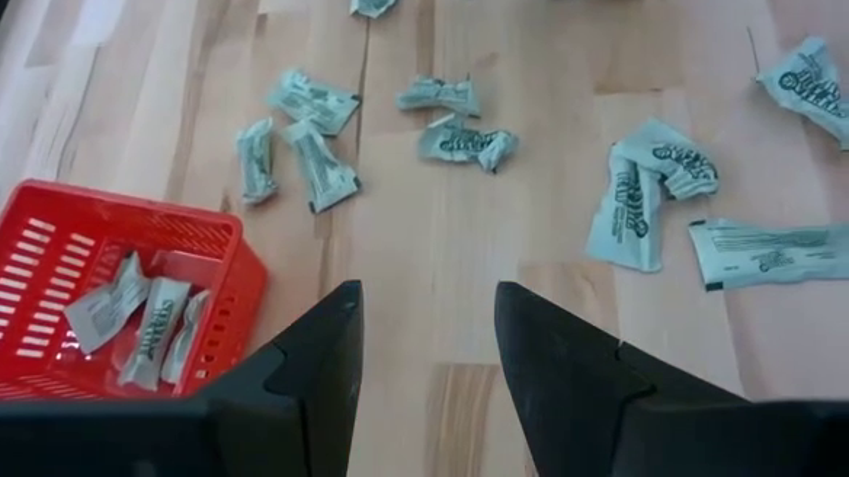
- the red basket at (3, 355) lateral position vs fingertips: left 8.7 inches
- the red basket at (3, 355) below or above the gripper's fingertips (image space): below
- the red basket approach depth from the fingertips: 4.6 inches
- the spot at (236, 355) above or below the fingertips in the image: below
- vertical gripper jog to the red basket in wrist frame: down 4.0 inches
